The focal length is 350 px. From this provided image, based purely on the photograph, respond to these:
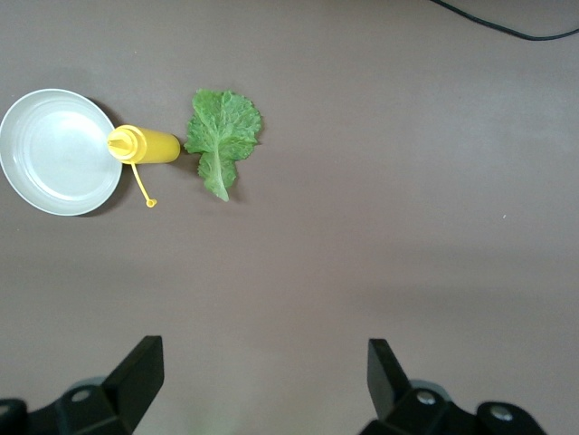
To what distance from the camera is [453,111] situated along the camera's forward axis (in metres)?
0.55

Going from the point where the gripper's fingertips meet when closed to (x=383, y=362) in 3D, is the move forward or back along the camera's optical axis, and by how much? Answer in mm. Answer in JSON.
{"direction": "back", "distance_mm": 38}

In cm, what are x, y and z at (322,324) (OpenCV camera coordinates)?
(5.4, 18.6, 61.8)

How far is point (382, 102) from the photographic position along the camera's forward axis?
0.55m

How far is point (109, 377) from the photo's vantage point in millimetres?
117

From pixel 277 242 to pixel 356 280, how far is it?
0.15 meters

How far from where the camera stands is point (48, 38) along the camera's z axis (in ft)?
1.79

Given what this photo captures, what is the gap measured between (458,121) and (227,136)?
36.4 cm

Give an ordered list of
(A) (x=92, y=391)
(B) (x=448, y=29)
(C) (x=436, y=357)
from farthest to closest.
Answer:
(C) (x=436, y=357)
(B) (x=448, y=29)
(A) (x=92, y=391)

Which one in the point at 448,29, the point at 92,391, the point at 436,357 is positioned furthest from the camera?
the point at 436,357

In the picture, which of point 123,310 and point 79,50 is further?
point 123,310

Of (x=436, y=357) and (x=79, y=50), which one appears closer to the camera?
(x=79, y=50)

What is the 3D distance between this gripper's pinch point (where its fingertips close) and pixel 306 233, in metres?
0.43

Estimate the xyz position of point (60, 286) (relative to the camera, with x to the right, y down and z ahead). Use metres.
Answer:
(-0.413, 0.121, 0.619)

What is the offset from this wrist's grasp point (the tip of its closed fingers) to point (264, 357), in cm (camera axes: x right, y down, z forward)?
(-3.9, 19.1, 46.8)

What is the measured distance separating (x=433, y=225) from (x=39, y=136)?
2.178ft

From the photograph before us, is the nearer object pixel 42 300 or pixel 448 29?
pixel 448 29

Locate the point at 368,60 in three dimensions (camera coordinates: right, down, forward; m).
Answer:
(0.119, -0.245, 0.539)

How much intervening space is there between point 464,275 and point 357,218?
209mm

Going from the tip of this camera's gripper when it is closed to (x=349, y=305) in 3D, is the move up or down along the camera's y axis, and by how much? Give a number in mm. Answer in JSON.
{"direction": "down", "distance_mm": 91}

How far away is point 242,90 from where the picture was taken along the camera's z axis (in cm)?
55.2

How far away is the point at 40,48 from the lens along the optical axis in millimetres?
549

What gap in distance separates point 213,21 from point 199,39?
3.4 cm

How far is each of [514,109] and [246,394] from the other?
2.193 ft

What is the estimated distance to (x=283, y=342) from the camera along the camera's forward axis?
24.64 inches

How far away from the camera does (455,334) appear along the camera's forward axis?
0.61 meters

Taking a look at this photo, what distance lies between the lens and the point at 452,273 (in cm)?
59.4
